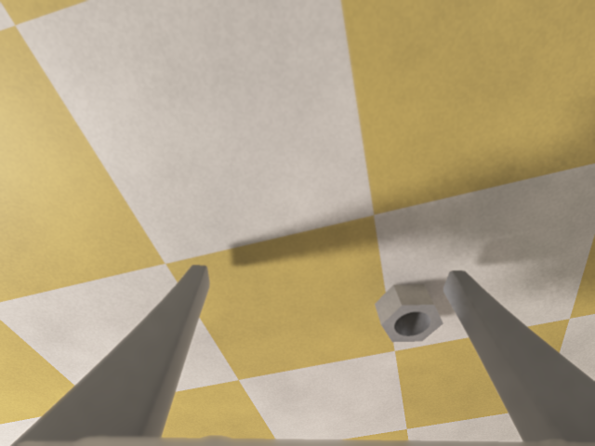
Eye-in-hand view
farther from lens, the nut at [410, 322] or the spot at pixel [128, 115] ... The nut at [410, 322].
the spot at pixel [291, 225]/the spot at pixel [451, 55] farther from lens ... The spot at pixel [291, 225].
lens-to-spot at pixel [540, 275] distance ... 97mm.
depth reading for the spot at pixel [435, 95] ... 68mm.
